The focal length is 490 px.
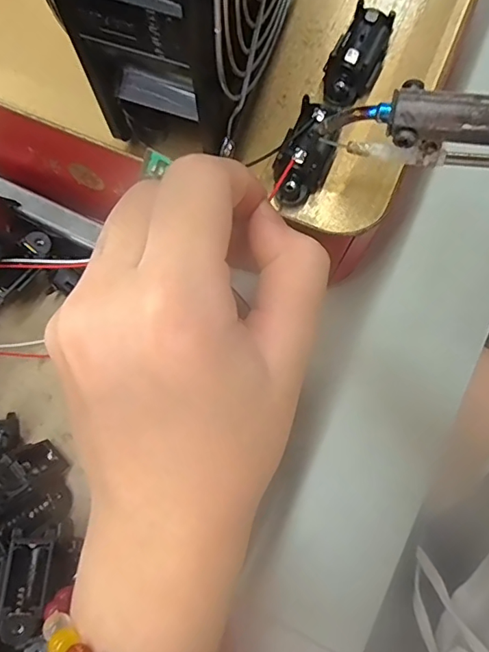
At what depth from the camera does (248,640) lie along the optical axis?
207 millimetres

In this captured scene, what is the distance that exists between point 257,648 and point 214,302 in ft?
0.546

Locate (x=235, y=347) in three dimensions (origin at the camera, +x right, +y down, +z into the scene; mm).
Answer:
(-2, 5, 122)

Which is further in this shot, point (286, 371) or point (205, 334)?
point (286, 371)

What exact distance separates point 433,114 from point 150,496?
5.23 inches

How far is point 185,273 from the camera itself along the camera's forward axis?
11.5 cm

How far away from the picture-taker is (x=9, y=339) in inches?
9.06

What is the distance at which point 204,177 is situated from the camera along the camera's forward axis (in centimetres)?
12.7

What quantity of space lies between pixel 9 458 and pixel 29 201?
11.3 cm

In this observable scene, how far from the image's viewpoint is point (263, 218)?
15.5cm

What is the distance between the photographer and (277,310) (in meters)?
0.142

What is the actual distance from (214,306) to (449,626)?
0.343 meters

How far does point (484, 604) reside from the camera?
1.113 feet

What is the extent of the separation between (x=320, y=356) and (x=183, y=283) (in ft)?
0.428

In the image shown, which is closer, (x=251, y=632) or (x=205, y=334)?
(x=205, y=334)

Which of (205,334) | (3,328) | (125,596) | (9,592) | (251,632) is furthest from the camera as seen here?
(3,328)

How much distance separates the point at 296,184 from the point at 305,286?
4.7cm

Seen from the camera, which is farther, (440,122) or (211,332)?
(440,122)

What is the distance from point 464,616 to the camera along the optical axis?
339 mm

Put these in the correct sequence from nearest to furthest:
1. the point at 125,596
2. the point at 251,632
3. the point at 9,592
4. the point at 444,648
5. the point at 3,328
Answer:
the point at 125,596, the point at 9,592, the point at 251,632, the point at 3,328, the point at 444,648

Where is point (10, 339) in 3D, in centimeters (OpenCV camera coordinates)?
(-10.9, 0.6, 23.0)

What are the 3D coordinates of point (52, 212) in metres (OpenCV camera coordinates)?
(-0.087, -0.051, 0.224)

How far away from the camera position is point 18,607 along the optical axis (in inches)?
6.87
